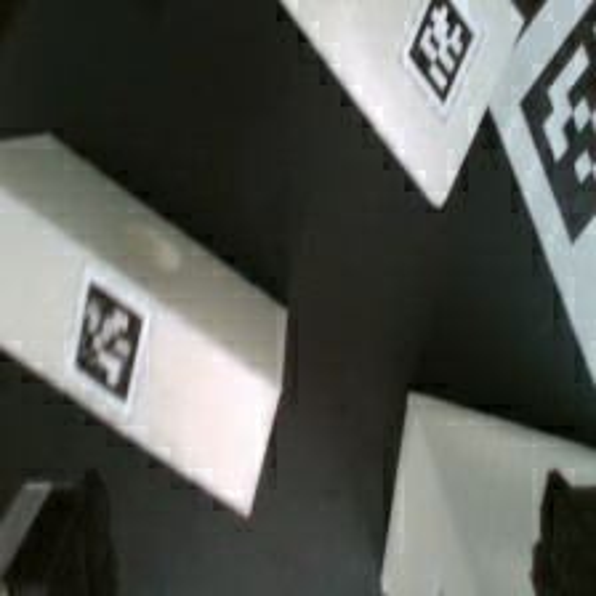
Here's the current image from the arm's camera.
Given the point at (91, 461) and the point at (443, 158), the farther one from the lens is the point at (91, 461).
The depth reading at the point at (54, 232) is 14.3 cm.
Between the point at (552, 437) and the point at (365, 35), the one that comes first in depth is the point at (365, 35).
